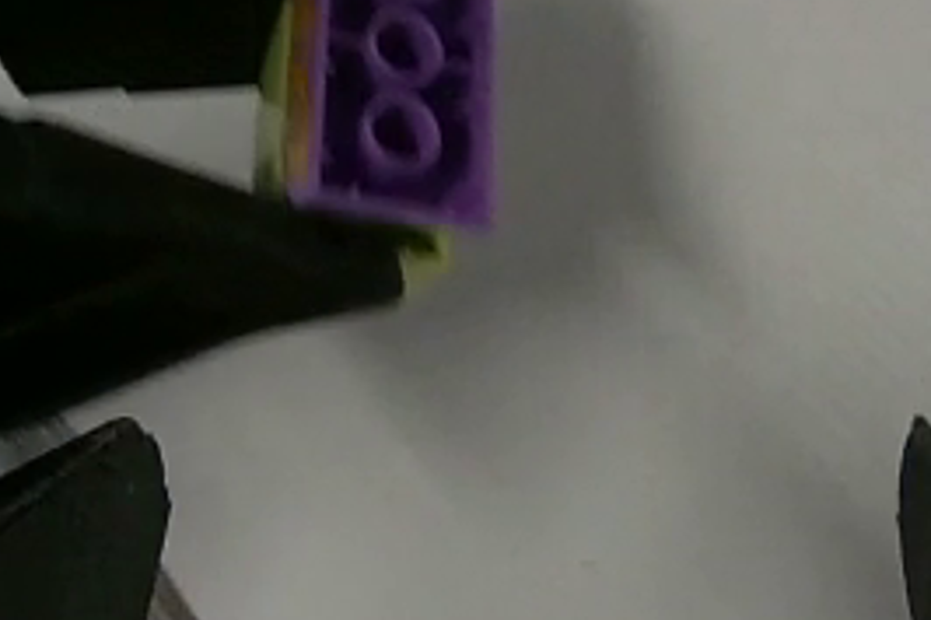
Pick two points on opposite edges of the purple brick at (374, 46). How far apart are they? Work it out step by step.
Physical span ≈ 3.4 cm
Opposite edges: (293, 45), (492, 48)
Span in the image = √((492 - 293)² + (48 - 45)²) = 199 px
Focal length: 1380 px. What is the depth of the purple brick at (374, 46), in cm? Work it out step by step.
Distance from the camera = focal length · physical span / span in the image = 1380 · 3.4 / 199 = 23.6 cm
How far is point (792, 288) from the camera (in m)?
0.286
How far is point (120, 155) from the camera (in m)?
0.209
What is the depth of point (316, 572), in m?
0.393
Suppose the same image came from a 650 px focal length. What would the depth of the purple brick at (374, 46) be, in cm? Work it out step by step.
Distance from the camera = focal length · physical span / span in the image = 650 · 3.4 / 199 = 11.1 cm
